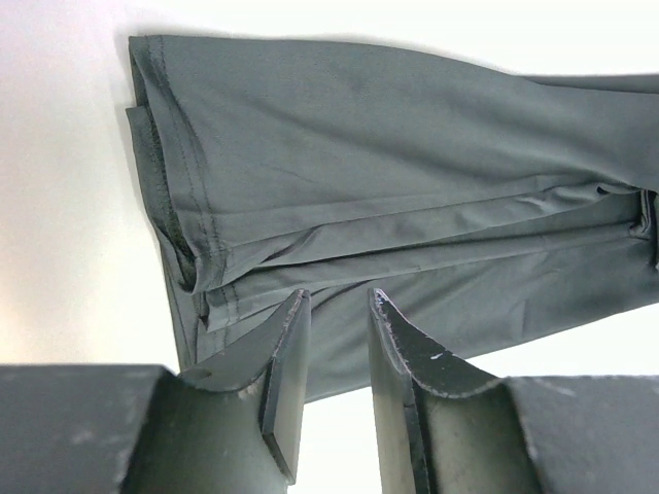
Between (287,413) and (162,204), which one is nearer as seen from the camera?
(287,413)

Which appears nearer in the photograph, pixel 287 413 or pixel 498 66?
pixel 287 413

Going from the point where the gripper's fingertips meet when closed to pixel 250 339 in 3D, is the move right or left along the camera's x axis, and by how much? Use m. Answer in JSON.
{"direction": "left", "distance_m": 0.021}

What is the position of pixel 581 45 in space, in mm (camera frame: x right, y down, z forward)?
(170, -140, 275)

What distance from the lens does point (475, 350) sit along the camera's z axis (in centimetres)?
34.3

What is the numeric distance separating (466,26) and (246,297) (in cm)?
21.2

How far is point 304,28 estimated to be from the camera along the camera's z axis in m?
0.208

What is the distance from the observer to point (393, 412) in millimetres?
74

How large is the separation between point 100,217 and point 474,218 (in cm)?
23.6

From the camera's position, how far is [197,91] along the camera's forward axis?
0.197 meters

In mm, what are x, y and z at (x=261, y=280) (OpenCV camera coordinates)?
(-45, 20, 243)

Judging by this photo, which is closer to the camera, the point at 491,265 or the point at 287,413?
the point at 287,413

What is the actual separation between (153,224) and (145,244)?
0.048ft

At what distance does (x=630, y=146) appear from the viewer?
0.324 meters

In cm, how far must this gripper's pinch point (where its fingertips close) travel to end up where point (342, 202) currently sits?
10.9

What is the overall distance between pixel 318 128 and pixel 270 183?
4.2 centimetres

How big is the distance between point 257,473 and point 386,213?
20.6 centimetres

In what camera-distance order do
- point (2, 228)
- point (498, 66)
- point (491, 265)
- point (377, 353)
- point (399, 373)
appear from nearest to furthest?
1. point (399, 373)
2. point (377, 353)
3. point (2, 228)
4. point (498, 66)
5. point (491, 265)

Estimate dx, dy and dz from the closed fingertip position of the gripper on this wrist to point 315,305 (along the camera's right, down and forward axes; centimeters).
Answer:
(-1.4, 1.9, 11.8)

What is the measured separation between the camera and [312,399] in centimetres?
29.6

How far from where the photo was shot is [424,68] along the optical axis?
0.780 feet

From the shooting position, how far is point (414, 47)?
0.766 feet

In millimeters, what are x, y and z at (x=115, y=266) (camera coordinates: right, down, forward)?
(-118, 10, 216)

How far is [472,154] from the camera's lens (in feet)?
0.887

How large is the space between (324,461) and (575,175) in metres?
0.305

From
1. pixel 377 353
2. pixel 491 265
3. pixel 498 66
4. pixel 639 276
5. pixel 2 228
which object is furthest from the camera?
pixel 639 276

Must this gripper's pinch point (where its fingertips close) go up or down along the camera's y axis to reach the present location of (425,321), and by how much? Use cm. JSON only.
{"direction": "down", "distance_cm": 3.8}
